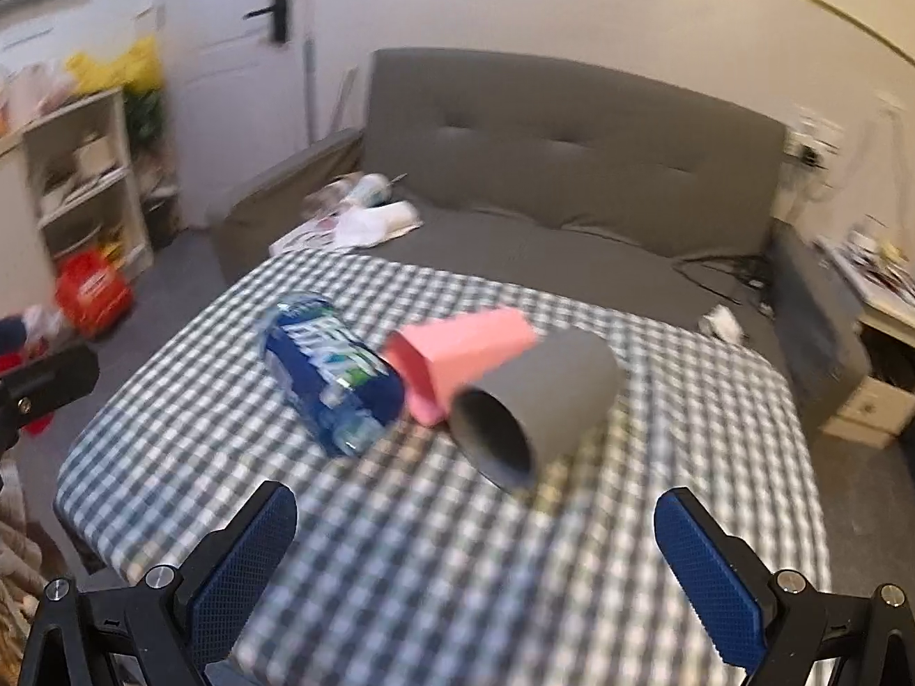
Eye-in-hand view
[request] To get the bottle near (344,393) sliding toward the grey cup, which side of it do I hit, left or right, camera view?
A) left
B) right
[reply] A) left
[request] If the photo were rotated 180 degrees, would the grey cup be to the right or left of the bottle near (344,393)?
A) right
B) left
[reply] B) left
